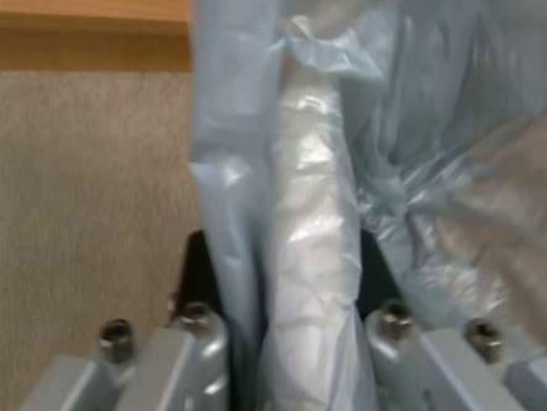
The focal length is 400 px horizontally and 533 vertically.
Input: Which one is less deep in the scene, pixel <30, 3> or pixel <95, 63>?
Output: pixel <30, 3>
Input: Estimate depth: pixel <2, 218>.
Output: ~29.3 centimeters
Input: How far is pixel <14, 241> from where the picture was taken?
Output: ~29.2 centimeters
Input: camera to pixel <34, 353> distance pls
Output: ~27.6 centimeters
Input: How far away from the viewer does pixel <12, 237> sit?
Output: ~29.2 centimeters
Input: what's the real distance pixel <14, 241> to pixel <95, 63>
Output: ~13.7 centimeters
